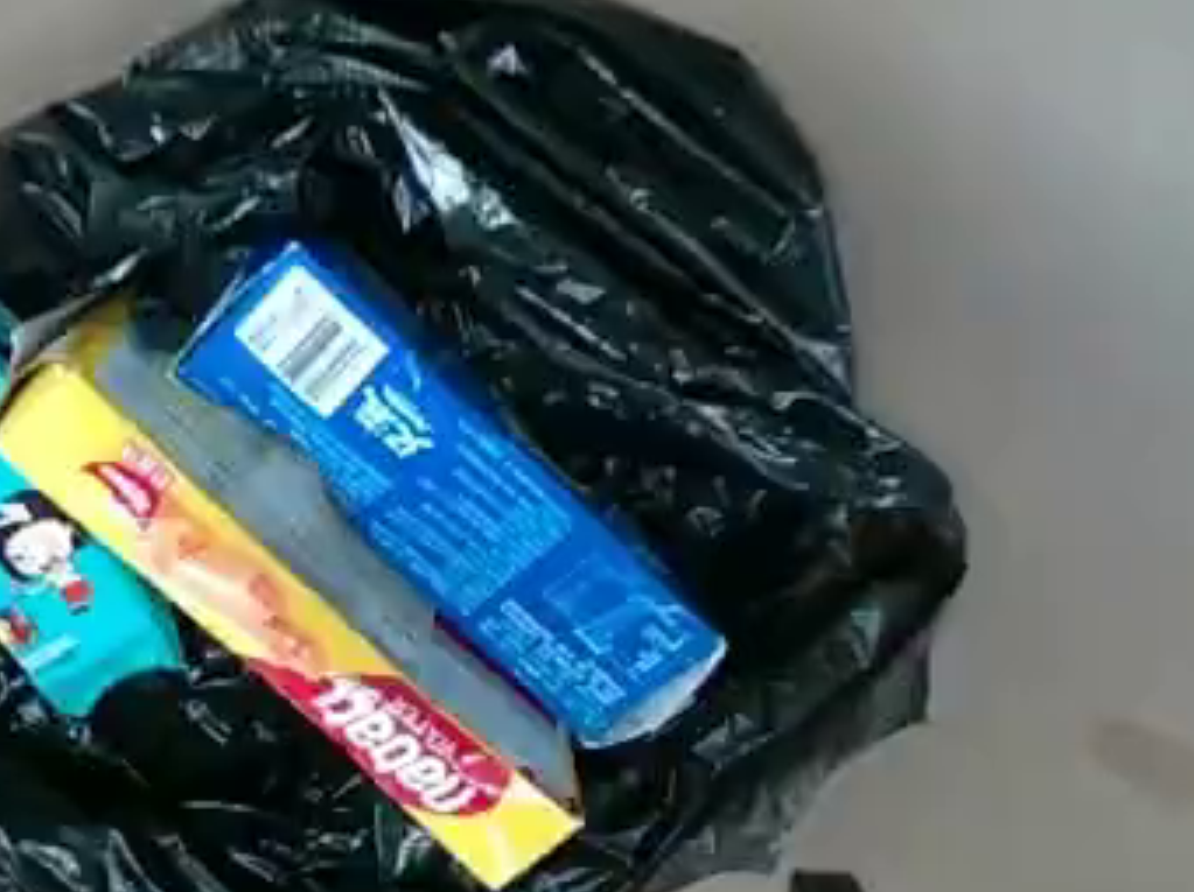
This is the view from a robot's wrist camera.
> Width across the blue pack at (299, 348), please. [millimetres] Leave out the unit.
52
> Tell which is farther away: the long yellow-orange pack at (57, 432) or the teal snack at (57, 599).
teal snack
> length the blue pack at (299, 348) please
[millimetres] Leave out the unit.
184
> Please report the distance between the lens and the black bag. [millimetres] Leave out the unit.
370
